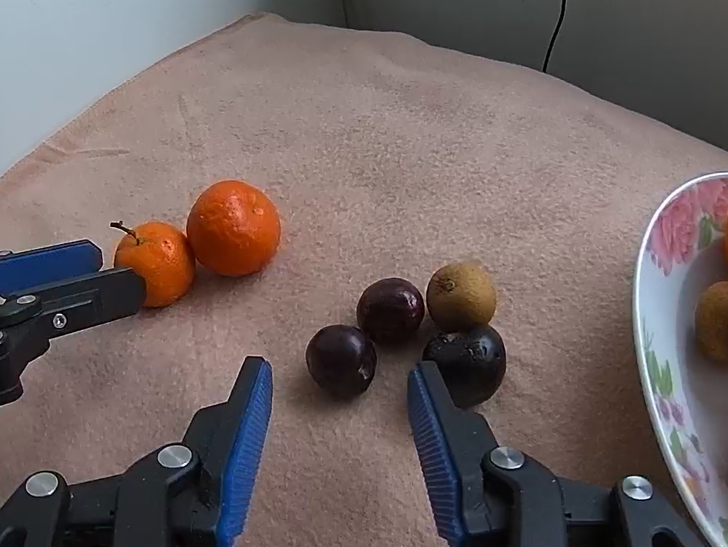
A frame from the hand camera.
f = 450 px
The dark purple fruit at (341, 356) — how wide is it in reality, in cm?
approx. 2.4 centimetres
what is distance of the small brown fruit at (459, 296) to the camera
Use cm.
approx. 14.5 centimetres
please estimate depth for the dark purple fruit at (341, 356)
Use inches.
approx. 5.6 inches
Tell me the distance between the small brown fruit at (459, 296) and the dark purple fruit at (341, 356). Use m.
approx. 0.044 metres
